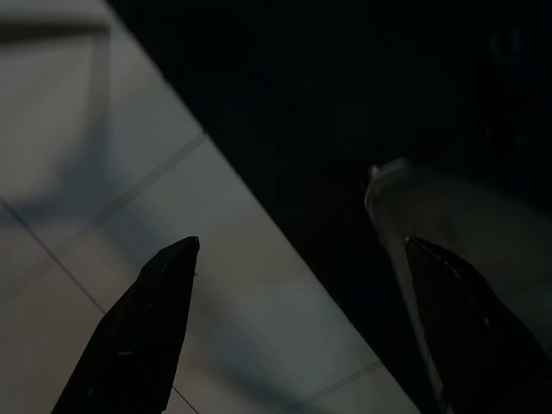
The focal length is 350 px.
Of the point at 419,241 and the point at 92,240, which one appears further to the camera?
the point at 92,240

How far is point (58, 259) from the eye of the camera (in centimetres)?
67.4

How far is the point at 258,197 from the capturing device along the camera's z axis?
55.0 centimetres

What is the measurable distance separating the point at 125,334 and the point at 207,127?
1.591ft

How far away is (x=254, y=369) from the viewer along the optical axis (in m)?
0.76

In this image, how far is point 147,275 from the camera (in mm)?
86

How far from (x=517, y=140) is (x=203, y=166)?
440 millimetres

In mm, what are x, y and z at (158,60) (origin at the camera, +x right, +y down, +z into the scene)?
(-173, -219, 502)

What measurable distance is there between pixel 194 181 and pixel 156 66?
18.0cm

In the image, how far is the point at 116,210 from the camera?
60.7 cm

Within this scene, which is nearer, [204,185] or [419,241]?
[419,241]

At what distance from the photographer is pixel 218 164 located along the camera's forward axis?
548 mm

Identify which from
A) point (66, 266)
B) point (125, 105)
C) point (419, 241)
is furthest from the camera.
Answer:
point (66, 266)

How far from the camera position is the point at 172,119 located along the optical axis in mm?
534

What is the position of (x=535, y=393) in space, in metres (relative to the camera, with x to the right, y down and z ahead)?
(0.049, 0.035, 0.066)

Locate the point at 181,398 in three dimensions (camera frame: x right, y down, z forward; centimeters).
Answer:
(-21.9, 43.4, 79.3)

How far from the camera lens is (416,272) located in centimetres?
10.6

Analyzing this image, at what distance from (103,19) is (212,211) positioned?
12.76 inches

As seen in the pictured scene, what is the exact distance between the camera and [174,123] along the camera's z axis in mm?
537

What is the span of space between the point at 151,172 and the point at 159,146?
49 millimetres

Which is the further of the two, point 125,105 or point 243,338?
point 243,338

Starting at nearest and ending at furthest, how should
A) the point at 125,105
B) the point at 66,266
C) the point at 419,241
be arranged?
the point at 419,241, the point at 125,105, the point at 66,266

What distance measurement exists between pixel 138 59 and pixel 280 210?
31.1 cm
